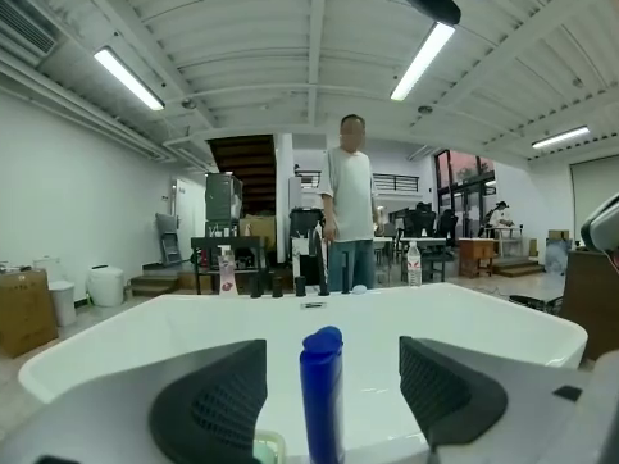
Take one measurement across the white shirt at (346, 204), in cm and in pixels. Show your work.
Physical size ≈ 70.9 cm
Edge pixels: (346, 151), (346, 240)
Apparent size = 240 − 151 = 89 px
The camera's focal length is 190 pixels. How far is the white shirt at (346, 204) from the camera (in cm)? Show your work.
Distance from the camera = focal length × physical size / apparent size = 190 × 70.9 / 89 = 151.4 cm
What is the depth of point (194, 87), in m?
1.801
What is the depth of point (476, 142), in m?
3.236
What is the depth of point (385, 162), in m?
7.484
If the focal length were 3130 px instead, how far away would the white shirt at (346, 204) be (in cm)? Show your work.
Distance from the camera = focal length × physical size / apparent size = 3130 × 70.9 / 89 = 2493.4 cm
